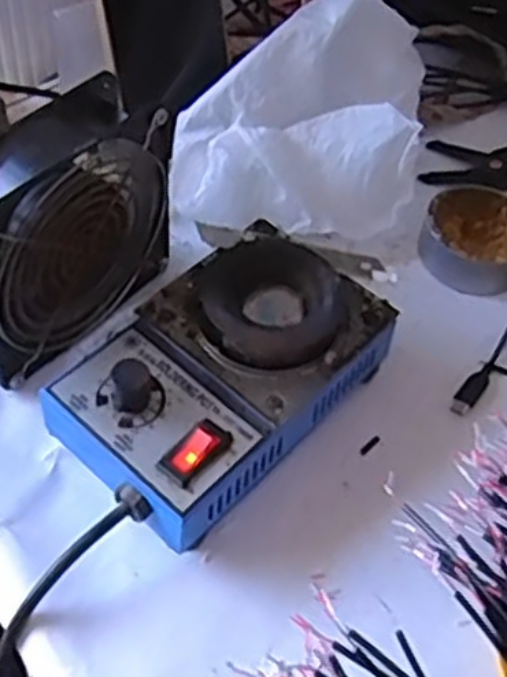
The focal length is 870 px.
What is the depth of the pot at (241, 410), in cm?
41.9
